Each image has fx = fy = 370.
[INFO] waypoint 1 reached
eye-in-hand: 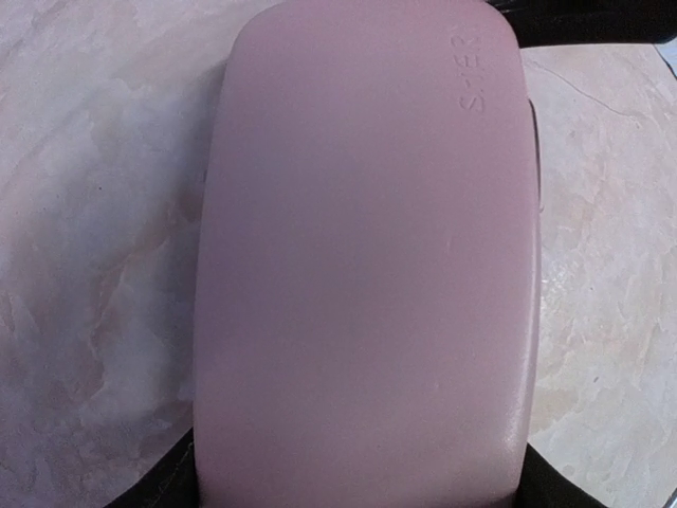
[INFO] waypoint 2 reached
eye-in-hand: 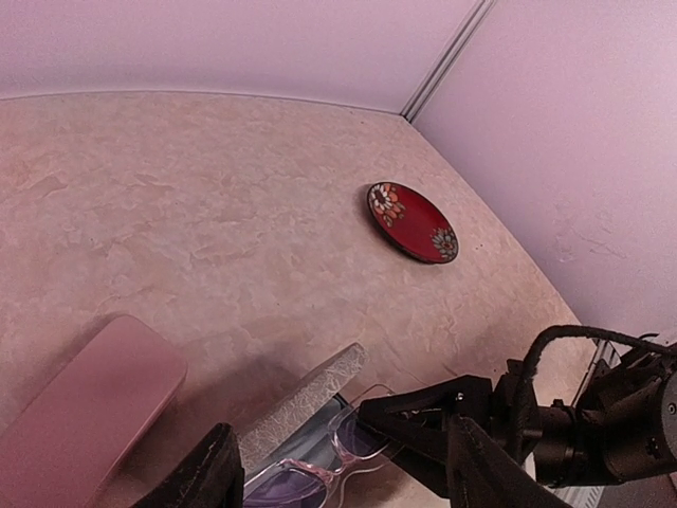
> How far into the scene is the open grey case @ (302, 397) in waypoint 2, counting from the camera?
21.0 cm
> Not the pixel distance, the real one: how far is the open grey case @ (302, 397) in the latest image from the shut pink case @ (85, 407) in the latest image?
14.1 cm
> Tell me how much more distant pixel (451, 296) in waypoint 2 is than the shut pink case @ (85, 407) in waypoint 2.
30.6 cm
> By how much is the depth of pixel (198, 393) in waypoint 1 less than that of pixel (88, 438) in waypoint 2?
10.3 cm
